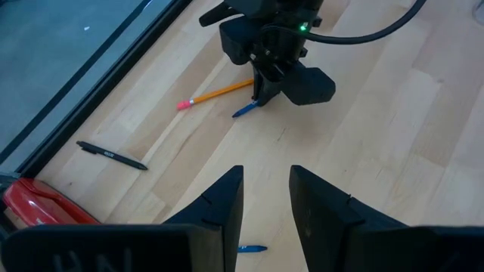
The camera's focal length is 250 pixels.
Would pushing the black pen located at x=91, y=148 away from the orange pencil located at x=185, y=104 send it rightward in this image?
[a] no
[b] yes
a
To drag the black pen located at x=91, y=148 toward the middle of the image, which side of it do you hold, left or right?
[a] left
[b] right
b
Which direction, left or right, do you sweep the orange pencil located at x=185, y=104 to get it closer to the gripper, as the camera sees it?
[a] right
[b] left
a
